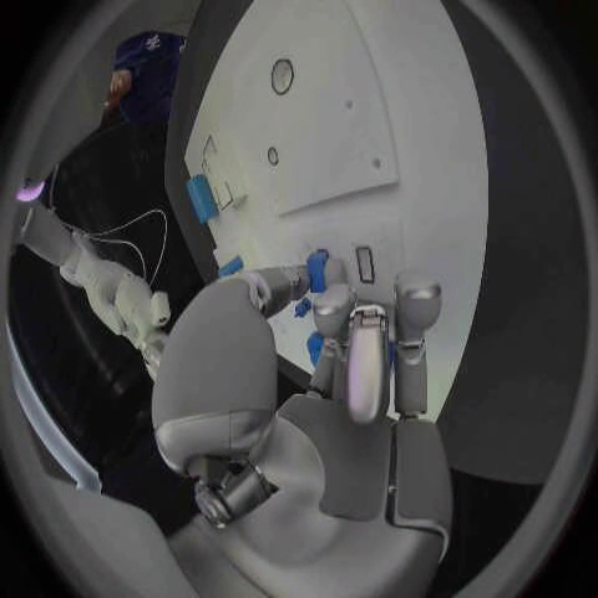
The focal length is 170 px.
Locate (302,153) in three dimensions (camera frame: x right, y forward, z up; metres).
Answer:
(0.000, 0.102, 0.081)

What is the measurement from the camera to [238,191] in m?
0.160

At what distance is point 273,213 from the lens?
0.512ft

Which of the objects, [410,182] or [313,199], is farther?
[313,199]

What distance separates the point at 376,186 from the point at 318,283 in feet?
0.228

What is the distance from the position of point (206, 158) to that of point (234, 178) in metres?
0.060

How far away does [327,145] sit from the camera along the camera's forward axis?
0.088m

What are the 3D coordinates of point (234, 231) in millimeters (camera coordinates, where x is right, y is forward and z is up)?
(-95, 223, 78)

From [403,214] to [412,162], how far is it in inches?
1.02

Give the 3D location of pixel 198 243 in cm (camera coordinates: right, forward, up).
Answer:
(-28.8, 41.3, 12.5)

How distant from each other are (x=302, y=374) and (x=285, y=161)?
33.7cm

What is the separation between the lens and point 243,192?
0.164 m

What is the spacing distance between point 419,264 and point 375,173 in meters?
0.053

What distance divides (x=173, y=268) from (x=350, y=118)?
1.001 metres

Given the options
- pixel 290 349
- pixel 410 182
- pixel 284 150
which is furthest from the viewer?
pixel 290 349

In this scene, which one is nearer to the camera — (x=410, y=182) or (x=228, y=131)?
(x=410, y=182)

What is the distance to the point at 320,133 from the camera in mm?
86

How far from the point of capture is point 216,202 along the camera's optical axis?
22.0cm

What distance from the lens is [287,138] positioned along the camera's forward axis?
0.102 m

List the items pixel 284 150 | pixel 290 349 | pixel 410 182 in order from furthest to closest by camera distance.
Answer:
pixel 290 349 → pixel 284 150 → pixel 410 182

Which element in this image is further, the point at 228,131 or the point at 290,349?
the point at 290,349

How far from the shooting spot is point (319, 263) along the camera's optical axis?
12.6 centimetres

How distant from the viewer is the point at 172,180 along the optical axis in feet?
1.136
